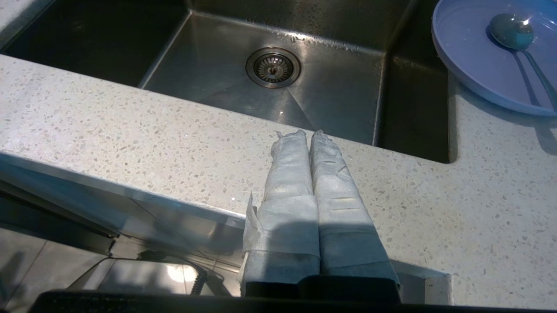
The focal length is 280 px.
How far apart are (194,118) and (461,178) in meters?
0.258

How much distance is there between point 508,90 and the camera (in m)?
0.306

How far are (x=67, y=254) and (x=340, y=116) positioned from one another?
1.087 meters

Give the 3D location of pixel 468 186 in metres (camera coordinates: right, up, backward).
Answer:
(0.175, -0.027, -0.258)

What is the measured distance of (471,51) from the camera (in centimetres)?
33.3

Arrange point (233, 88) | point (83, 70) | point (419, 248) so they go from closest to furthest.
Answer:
point (419, 248) → point (83, 70) → point (233, 88)

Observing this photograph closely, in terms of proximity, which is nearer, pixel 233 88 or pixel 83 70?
pixel 83 70

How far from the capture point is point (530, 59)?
1.076ft

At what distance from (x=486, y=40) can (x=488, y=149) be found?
15.9 cm

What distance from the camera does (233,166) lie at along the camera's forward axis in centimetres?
24.8

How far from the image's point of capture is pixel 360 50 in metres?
0.646

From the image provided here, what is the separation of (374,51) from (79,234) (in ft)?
3.266

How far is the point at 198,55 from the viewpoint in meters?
0.616

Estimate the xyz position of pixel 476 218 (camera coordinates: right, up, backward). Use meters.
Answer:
(0.172, -0.053, -0.243)

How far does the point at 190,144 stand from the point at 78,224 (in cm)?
80.8

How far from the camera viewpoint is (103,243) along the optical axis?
97.8 cm

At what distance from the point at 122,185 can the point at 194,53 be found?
1.518 feet

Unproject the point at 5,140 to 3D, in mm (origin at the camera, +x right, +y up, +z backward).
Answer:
(-247, 16, -249)

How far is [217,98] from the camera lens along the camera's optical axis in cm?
56.7

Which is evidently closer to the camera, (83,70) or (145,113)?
(145,113)

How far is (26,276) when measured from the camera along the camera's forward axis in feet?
3.147

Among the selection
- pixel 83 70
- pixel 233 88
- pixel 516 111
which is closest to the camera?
pixel 516 111

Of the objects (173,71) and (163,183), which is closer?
(163,183)
